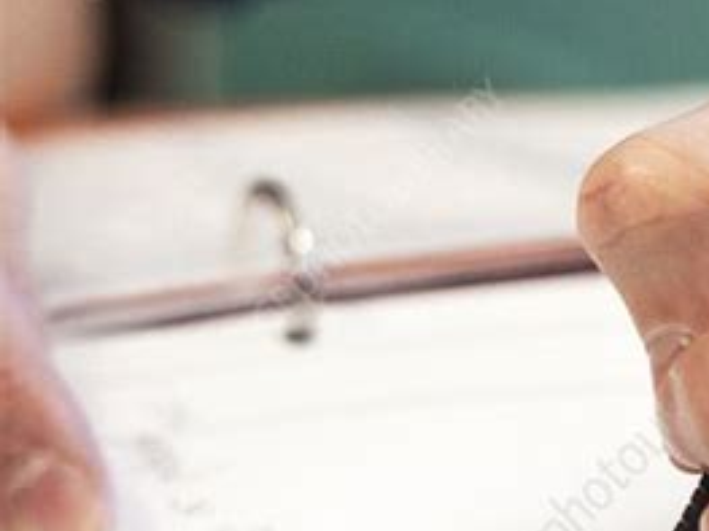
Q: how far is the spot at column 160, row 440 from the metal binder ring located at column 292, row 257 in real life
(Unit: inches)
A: 2.4 inches
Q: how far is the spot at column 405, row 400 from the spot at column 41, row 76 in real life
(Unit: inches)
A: 10.9 inches
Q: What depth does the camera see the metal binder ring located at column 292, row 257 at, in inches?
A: 23.3 inches
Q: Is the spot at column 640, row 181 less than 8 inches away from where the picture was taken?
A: No
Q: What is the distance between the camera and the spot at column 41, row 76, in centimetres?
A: 79.7 centimetres
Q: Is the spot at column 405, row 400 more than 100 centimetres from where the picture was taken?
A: No
